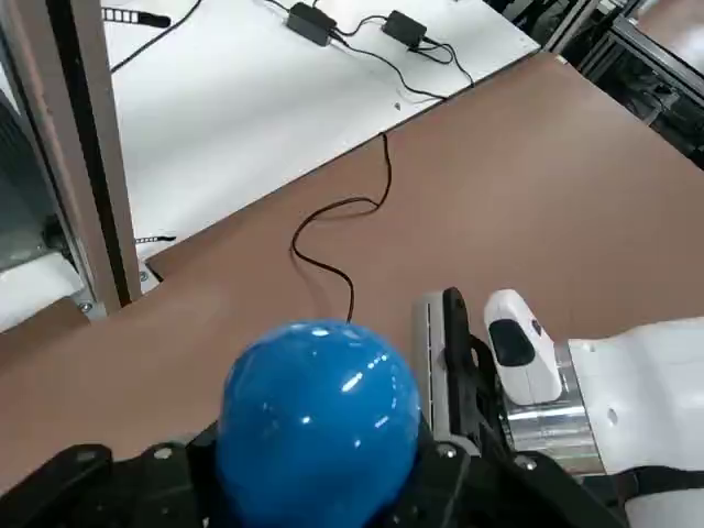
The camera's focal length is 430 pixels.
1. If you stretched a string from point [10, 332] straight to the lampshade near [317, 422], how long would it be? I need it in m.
Approximately 0.422 meters
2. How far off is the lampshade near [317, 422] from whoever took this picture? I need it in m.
Approximately 0.100 meters
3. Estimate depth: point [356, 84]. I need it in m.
Approximately 0.779 meters
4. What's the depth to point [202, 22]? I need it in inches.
Approximately 28.9 inches
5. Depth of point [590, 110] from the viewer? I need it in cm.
Approximately 102.1 centimeters
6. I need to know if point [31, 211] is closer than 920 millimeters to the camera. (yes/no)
Yes
